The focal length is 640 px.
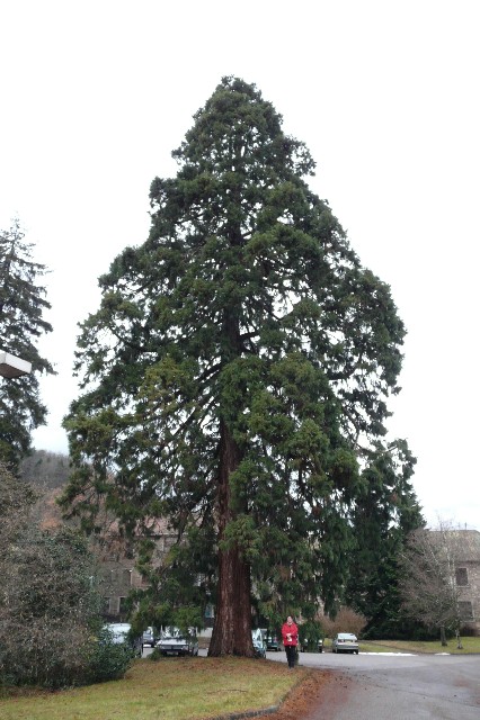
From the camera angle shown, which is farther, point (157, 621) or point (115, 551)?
point (115, 551)

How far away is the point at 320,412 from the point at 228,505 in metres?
3.29

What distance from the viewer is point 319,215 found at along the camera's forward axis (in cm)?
1953

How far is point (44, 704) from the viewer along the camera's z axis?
10633 mm

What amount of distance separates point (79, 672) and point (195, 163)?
1491 centimetres

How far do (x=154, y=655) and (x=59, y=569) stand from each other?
4386mm

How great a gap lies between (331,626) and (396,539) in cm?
3505

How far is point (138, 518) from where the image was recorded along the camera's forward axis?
16375 mm

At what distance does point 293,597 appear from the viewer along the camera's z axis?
1458cm

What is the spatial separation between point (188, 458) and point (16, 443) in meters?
12.3

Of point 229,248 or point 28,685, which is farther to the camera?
point 229,248

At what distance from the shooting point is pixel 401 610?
145 feet

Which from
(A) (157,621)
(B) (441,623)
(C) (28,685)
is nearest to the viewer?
(C) (28,685)

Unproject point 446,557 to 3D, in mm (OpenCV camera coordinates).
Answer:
(13900, 13294, 43188)

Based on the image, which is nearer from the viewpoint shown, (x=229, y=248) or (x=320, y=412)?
(x=320, y=412)

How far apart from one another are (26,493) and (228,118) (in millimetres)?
12999

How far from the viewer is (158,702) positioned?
33.7 ft

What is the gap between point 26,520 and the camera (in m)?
14.4

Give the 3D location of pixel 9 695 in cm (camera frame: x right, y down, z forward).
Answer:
(-431, 629, 1201)

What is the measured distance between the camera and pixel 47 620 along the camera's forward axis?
1248cm

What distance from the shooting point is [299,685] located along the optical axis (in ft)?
43.0

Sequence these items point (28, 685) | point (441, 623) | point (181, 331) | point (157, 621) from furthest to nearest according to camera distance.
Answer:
point (441, 623)
point (181, 331)
point (157, 621)
point (28, 685)

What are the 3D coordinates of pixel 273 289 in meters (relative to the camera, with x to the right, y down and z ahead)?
(0.96, -2.03, 18.50)
